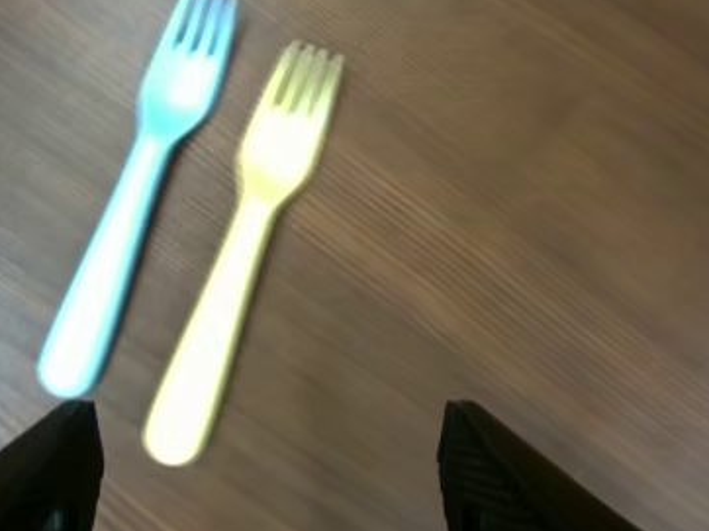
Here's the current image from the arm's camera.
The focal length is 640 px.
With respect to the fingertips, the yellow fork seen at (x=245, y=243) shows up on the left side of the frame.
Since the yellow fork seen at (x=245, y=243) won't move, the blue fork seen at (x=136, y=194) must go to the right in the image to meet it.
